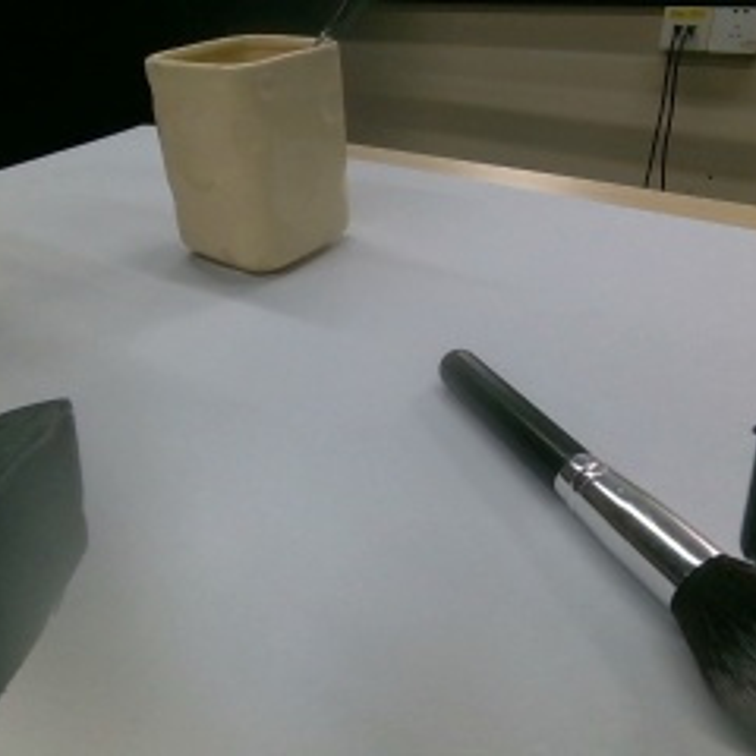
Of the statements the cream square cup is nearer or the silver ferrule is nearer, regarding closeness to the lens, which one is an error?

the cream square cup is nearer

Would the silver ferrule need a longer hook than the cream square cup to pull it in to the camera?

no

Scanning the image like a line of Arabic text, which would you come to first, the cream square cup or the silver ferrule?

the silver ferrule

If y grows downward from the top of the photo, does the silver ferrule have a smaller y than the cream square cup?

no

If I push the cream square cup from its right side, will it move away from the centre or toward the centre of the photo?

away from the centre

